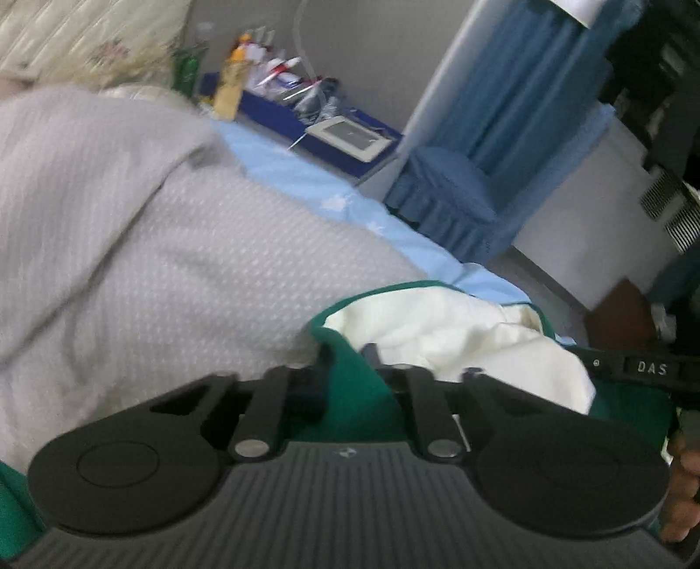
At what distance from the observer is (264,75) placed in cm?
75.0

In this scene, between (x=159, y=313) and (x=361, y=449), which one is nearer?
(x=361, y=449)

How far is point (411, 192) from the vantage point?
1.179 metres

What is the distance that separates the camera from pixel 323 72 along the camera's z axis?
33.76 inches

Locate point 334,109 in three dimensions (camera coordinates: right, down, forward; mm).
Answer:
(-42, -433, 781)

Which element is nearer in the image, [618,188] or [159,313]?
[159,313]

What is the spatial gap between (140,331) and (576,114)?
175.4 centimetres

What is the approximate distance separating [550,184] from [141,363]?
1166mm

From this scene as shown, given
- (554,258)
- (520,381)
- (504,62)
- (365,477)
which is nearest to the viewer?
(365,477)

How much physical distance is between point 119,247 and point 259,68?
29.96 inches

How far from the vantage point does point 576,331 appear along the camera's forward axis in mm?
1675

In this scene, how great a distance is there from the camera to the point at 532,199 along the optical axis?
95.3 cm

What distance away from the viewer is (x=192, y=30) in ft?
1.712

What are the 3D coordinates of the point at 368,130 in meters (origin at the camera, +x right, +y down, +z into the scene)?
(0.043, -0.355, 0.749)

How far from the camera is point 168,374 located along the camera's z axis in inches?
5.61

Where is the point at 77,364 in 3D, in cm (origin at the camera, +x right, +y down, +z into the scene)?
(-13.9, 4.6, 11.9)

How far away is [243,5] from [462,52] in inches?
26.69

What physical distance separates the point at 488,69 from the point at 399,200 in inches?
38.60

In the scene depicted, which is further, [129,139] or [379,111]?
[379,111]

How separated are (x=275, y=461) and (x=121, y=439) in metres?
0.036

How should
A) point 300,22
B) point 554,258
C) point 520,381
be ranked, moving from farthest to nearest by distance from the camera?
point 554,258 → point 300,22 → point 520,381

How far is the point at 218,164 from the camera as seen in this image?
20.9cm

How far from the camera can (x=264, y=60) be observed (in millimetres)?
748
